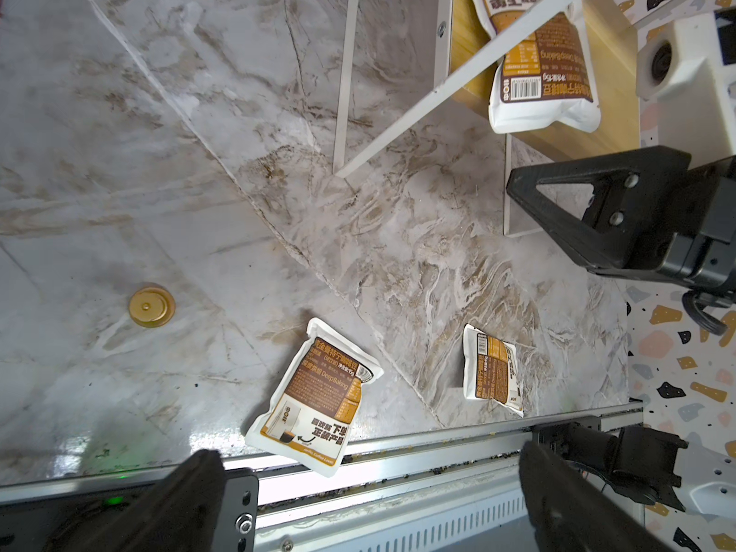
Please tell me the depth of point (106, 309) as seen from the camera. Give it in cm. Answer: Roughly 23.1 centimeters.
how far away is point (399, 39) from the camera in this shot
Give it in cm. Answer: Roughly 39.4 centimeters from the viewpoint.
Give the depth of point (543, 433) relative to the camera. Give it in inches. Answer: Point (543, 433) sits about 18.5 inches away.
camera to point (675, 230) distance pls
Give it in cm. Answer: That's 16.1 centimeters.
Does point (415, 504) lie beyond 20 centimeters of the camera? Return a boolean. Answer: True
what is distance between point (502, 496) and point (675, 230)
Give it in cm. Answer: Best guess: 40.7 centimeters.
